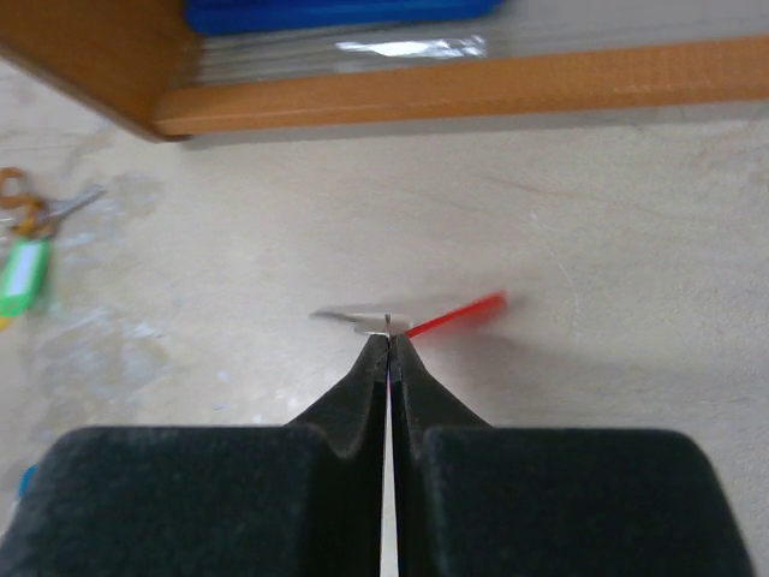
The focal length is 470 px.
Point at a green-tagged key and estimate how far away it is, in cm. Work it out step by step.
Position in the image: (28, 261)
Edge pixels: (15, 316), (30, 240)
Apparent size = √((30 − 15)² + (316 − 240)²) = 77 px
Real size ≈ 4.2 cm
Depth = focal length × real size ÷ apparent size = 470 × 4.2 ÷ 77 = 25.6 cm
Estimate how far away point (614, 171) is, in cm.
17.1
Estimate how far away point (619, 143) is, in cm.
17.2
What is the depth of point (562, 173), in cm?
17.7
